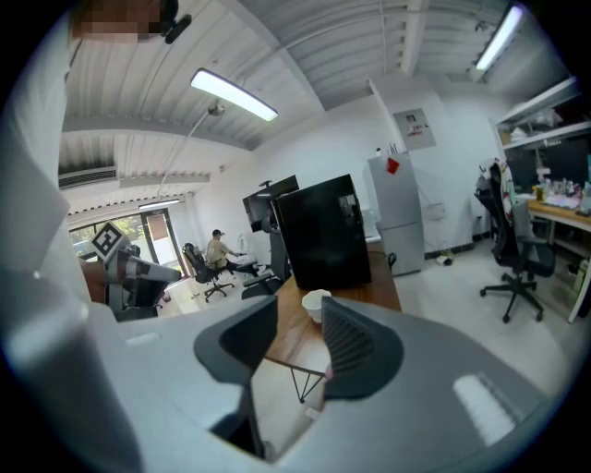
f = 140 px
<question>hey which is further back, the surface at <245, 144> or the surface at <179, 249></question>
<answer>The surface at <179, 249>.</answer>
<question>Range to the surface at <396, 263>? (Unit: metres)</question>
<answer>1.51 m.</answer>
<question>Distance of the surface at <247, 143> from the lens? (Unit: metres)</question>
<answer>2.61 m.</answer>
